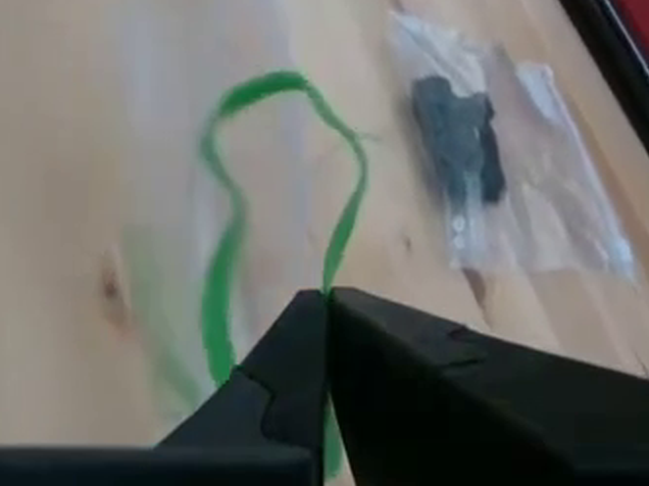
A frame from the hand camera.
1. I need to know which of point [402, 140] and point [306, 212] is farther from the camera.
point [402, 140]
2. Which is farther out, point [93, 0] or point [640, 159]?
point [640, 159]
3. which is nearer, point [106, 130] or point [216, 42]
point [106, 130]
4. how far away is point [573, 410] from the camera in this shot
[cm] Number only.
5.2
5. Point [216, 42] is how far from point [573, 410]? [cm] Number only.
29.8
